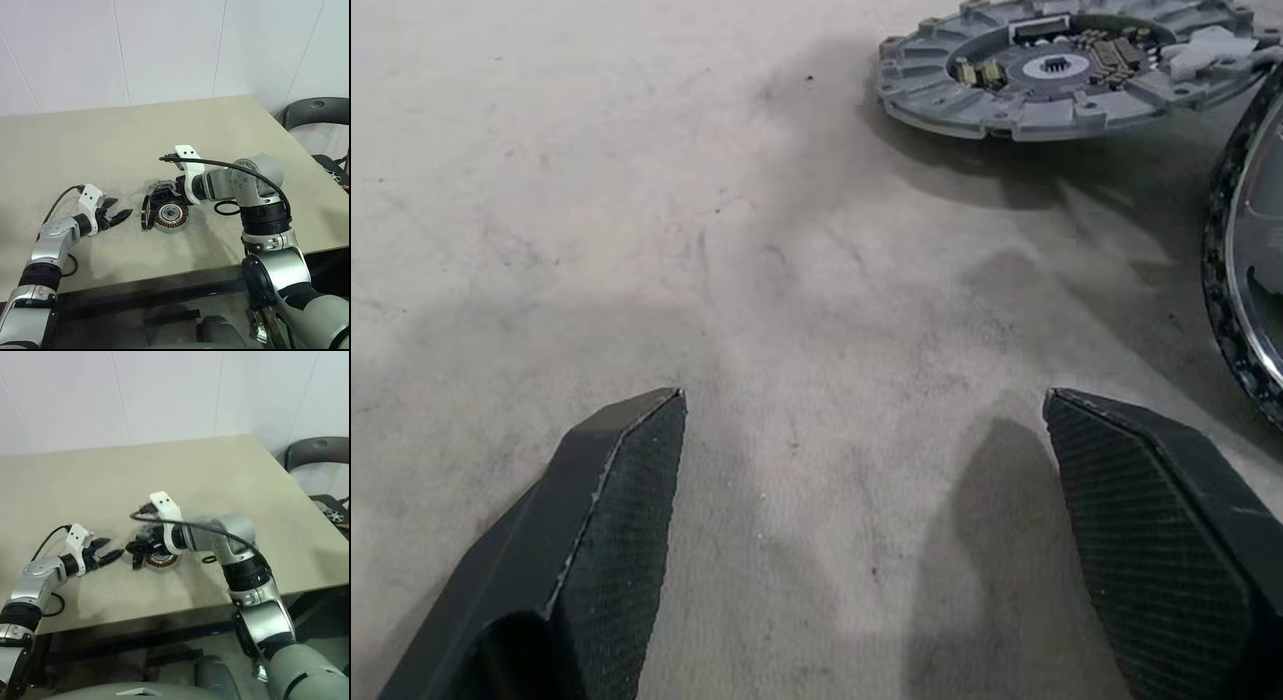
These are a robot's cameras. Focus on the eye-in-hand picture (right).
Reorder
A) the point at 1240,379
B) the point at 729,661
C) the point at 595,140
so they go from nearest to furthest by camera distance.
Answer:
the point at 729,661 < the point at 1240,379 < the point at 595,140

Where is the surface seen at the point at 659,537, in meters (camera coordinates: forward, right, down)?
(0.090, -0.021, 0.025)

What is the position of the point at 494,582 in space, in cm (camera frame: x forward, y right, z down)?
(6.2, -3.1, 2.2)

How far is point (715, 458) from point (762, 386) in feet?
0.054

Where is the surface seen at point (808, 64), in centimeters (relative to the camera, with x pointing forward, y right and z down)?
(18.9, -0.3, -8.3)

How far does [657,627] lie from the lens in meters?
0.082

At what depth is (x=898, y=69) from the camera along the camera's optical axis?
16.8 centimetres

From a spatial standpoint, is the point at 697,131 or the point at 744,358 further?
the point at 697,131

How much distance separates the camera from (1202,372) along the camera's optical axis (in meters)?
0.112

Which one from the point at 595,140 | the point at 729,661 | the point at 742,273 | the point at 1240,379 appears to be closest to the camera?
the point at 729,661

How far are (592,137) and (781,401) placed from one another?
9.7 cm

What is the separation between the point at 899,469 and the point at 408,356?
0.090 metres

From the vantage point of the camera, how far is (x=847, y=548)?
9.2 centimetres

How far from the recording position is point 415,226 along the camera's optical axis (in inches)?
5.63

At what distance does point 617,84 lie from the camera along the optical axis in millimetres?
182

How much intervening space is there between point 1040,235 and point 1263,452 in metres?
0.059

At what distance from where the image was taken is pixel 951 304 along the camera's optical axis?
0.412ft

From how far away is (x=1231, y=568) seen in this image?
0.061 m

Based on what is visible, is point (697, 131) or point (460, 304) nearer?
point (460, 304)

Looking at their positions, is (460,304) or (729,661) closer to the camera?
(729,661)

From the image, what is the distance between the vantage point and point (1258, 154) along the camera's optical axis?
11.3cm

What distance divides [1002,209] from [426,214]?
12.8cm

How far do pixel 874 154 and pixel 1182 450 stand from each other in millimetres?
106
